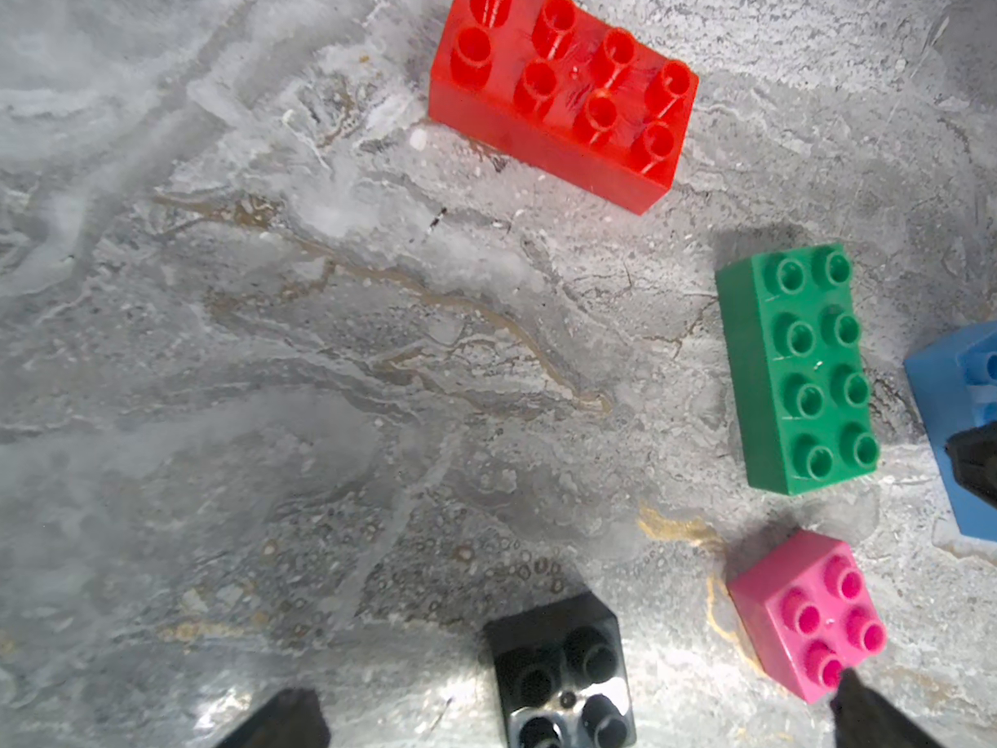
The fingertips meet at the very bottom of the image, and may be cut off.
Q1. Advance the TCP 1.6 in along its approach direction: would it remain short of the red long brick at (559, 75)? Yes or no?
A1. yes

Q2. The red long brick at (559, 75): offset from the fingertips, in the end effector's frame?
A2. left by 0.2 in, up by 3.8 in, forward by 3.7 in

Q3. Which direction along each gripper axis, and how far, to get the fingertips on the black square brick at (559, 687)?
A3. left by 0.2 in, down by 0.9 in, forward by 1.0 in

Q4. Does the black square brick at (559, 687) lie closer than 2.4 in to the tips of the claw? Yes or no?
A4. yes

